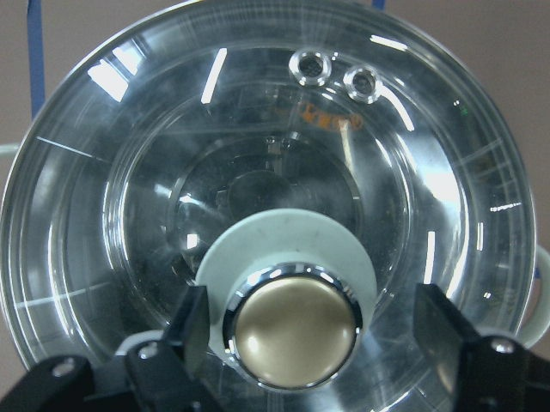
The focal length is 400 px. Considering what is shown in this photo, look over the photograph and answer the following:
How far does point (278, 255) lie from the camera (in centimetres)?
13.4

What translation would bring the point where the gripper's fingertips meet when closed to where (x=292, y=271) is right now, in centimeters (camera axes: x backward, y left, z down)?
(3.6, 0.8, -1.8)

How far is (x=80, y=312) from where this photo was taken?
0.654ft

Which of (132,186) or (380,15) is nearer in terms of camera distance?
(380,15)

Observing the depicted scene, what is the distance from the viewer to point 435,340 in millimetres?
128

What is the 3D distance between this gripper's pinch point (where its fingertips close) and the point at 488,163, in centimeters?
10.5

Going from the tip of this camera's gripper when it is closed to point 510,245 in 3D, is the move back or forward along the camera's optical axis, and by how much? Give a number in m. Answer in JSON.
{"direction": "forward", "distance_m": 0.034}

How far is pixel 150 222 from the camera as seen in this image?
255mm

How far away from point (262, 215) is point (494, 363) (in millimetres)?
83

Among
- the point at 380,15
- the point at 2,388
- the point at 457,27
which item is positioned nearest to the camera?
the point at 380,15

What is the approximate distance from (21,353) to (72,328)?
24 millimetres

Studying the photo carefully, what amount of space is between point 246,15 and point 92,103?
7.5 centimetres

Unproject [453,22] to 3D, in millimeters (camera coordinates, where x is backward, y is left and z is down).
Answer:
(-298, -127, -135)

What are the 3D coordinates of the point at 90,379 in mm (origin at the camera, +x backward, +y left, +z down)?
(-98, 47, 43)

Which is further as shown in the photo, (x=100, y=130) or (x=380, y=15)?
(x=100, y=130)

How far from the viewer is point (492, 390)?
0.266 feet

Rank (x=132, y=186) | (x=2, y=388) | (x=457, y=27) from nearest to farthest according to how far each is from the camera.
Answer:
(x=132, y=186) < (x=457, y=27) < (x=2, y=388)

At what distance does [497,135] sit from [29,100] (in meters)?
0.30

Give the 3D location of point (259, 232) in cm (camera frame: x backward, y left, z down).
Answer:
(-14.1, 0.8, 1.0)

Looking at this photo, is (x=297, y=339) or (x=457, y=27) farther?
(x=457, y=27)

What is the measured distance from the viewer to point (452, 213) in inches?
8.33

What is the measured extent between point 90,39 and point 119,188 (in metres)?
0.13

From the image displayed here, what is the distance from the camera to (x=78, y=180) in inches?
7.44

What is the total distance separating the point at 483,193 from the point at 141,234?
0.642ft

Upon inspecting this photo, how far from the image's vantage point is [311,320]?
4.87 inches

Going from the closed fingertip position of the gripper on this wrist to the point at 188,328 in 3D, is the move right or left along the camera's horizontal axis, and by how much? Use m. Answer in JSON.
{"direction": "left", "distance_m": 0.039}

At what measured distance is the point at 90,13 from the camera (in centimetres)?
27.6
